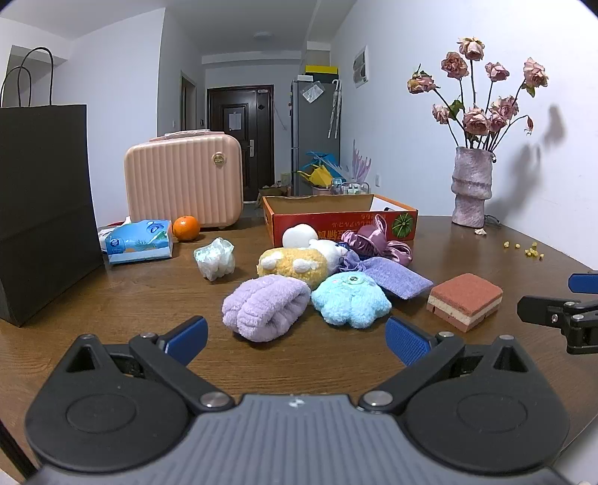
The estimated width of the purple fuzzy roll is 69 millimetres.
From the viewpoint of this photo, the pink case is 607 millimetres away.
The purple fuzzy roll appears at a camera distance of 272 millimetres.
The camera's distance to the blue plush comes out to 313 millimetres.
